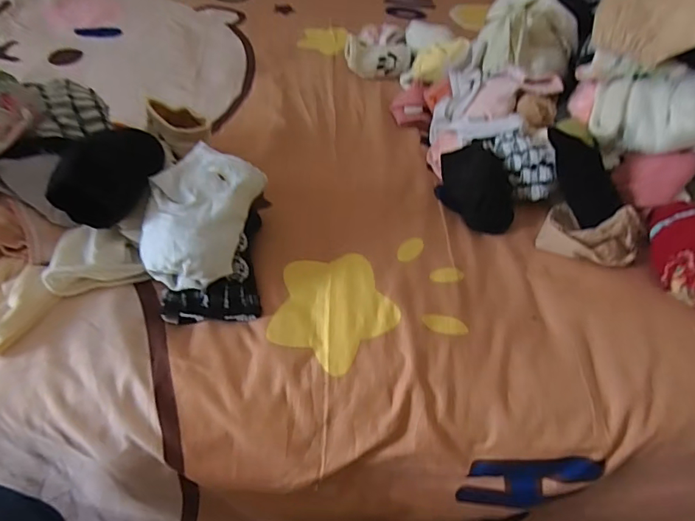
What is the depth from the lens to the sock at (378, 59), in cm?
73.0
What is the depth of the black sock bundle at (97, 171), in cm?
38.9
